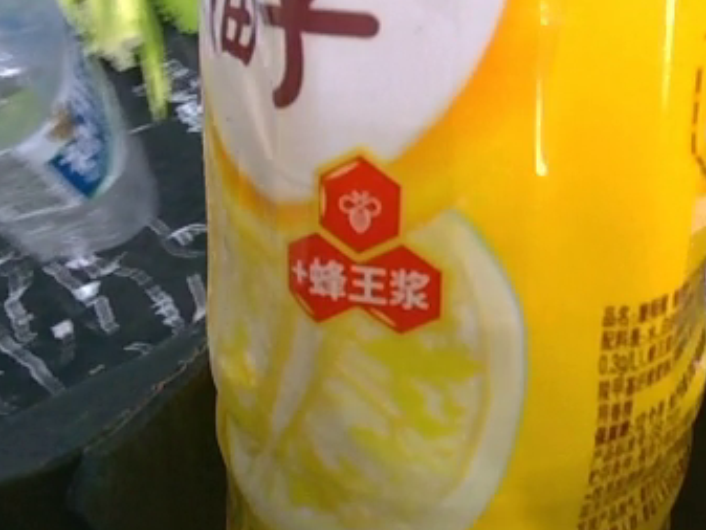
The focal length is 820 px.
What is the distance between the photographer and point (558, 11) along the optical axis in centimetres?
6.2

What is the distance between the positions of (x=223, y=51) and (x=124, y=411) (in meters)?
0.041

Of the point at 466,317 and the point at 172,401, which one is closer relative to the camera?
the point at 466,317

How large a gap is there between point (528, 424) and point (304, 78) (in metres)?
0.037

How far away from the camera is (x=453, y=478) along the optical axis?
0.253ft

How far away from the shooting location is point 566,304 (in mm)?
71

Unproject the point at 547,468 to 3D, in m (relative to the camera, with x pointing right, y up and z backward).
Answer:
(0.018, -0.019, -0.077)

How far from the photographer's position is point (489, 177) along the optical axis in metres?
0.067

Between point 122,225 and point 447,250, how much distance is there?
13.96 inches

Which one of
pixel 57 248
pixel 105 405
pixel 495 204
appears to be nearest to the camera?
pixel 495 204

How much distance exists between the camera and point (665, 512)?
0.091 m

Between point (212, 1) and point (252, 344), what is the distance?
0.033 metres

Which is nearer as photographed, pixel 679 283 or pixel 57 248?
pixel 679 283

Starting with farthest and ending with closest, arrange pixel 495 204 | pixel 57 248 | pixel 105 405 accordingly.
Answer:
pixel 57 248, pixel 105 405, pixel 495 204

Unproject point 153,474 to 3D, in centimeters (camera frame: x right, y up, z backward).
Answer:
(-2.1, -2.3, -9.5)

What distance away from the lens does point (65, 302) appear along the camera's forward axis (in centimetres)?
42.0

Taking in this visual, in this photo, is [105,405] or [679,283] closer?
[679,283]

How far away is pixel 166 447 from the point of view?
98 mm

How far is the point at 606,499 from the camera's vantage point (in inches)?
3.16

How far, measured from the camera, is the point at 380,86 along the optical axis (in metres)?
0.066

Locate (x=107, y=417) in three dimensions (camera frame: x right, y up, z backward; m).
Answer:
(-0.025, -0.016, -0.091)

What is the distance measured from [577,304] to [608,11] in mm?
25
